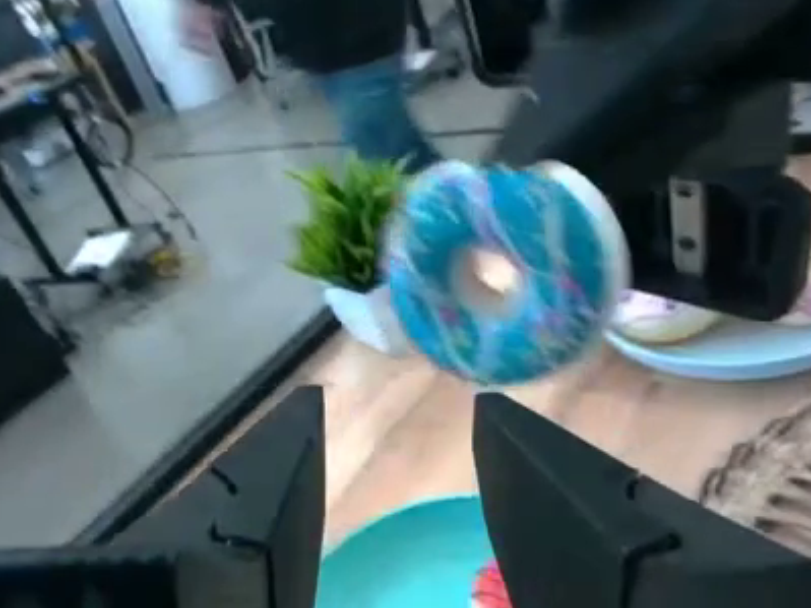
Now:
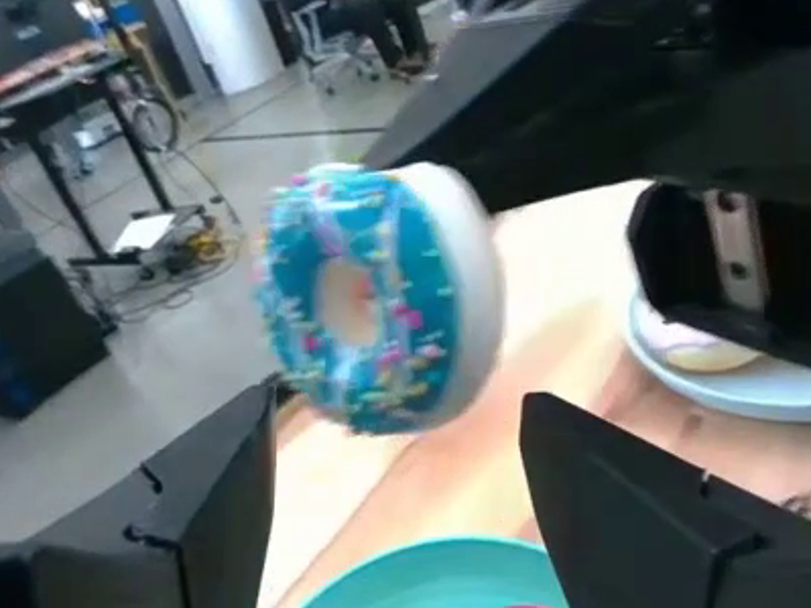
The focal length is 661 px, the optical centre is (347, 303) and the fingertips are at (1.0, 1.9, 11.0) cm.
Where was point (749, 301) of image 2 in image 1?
[693, 268]
